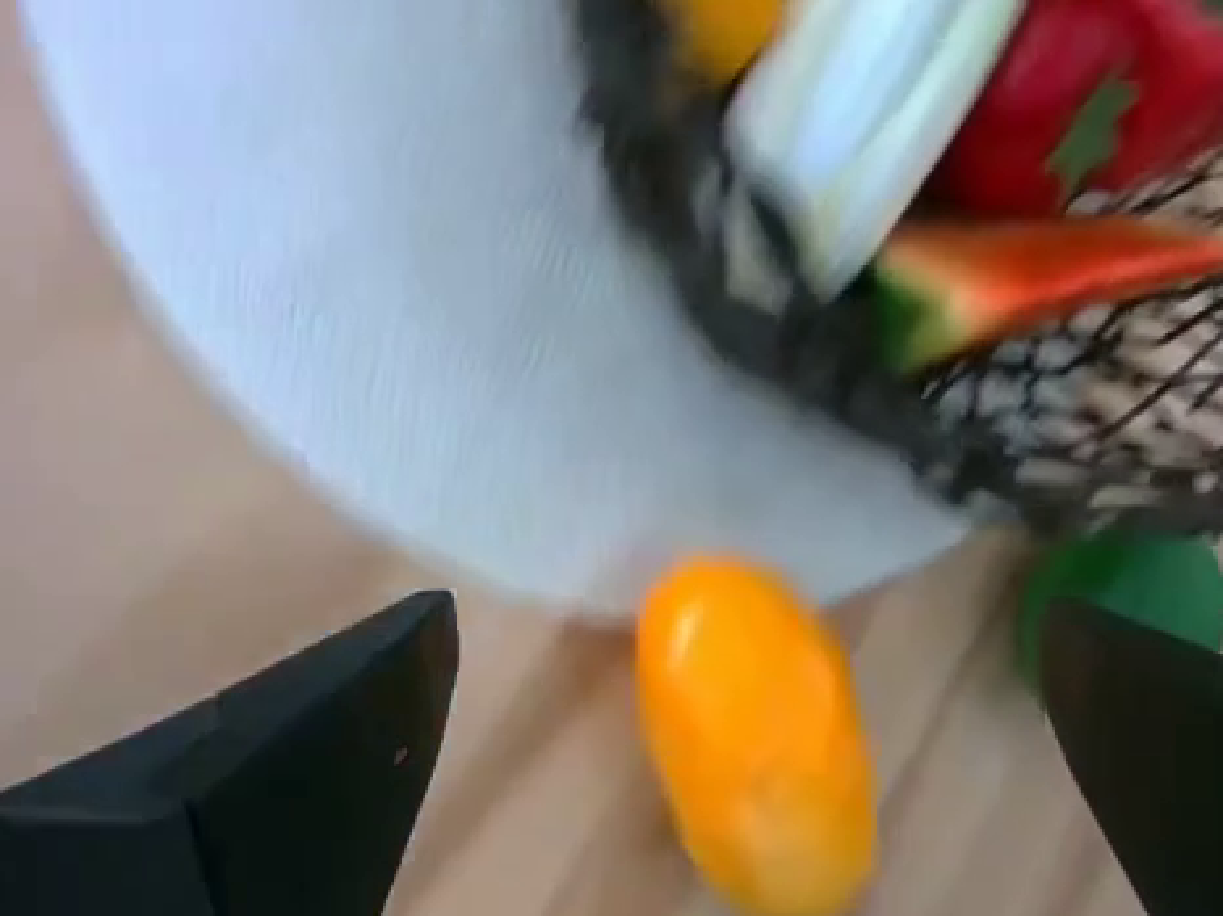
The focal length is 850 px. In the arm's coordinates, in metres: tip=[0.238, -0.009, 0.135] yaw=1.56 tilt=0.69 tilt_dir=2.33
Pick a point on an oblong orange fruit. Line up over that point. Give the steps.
Oblong orange fruit: at (751, 741)
Going straight down, the gripper lands at: (459, 603)
Gap right in the picture: about 0.057 m
Gap up in the picture: about -0.032 m
Picture right, in the arm's axes = (cos(yaw), sin(yaw)) = (cos(1.56), sin(1.56)) = (0.011, 1.000)
Picture up, in the arm's axes = (-sin(yaw), cos(yaw)) = (-1.000, 0.011)
Move = gap right * picture right + gap up * picture up = 0.057 * (0.011, 1.000) + (-0.032) * (-1.000, 0.011) = (0.033, 0.057) m
Target = tip + move = (0.238, -0.009) + (0.033, 0.057) = (0.271, 0.048) m
Length of the move = sqrt(0.033^2 + 0.057^2) = 0.066 m
Lined up before the move (within 0.02 m)? 0.066 >= 0.02, so no
